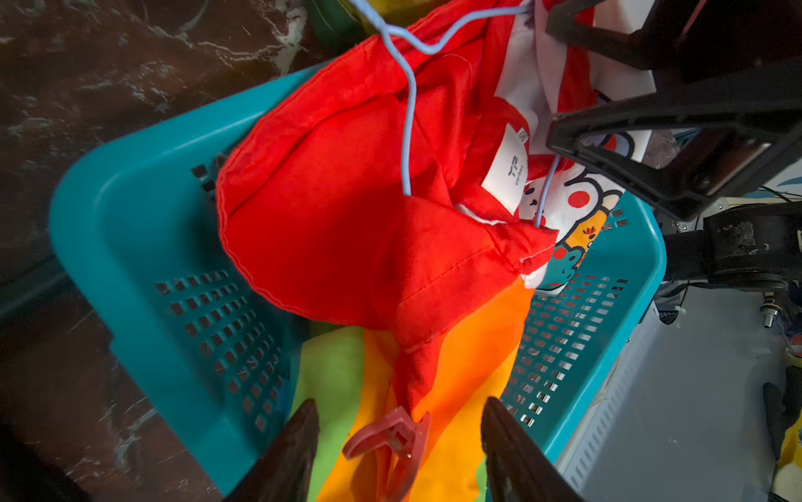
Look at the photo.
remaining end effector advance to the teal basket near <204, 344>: 3.7 centimeters
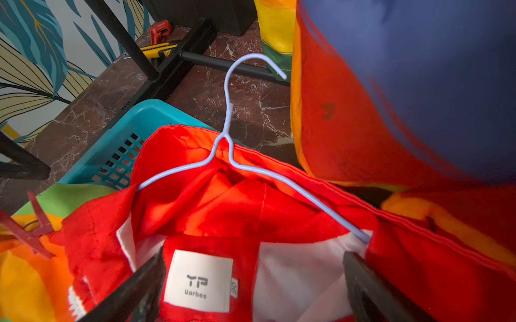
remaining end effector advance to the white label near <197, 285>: 0.9 centimeters
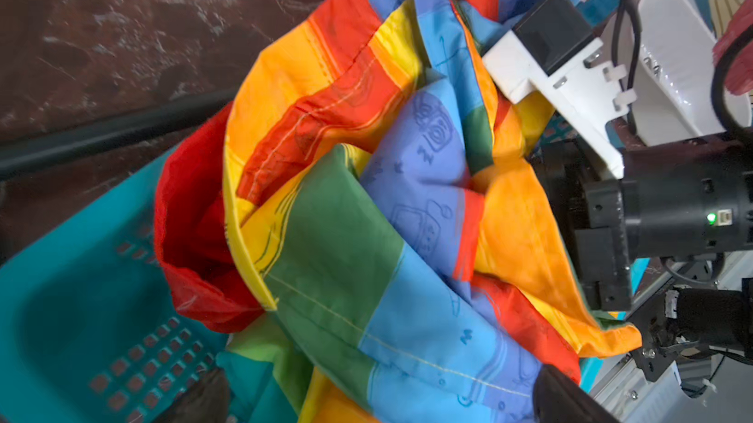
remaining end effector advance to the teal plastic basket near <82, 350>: 3.1 centimeters
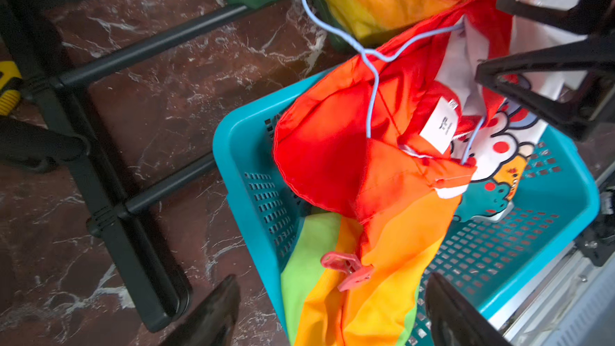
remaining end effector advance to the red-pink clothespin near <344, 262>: 6.1 centimeters
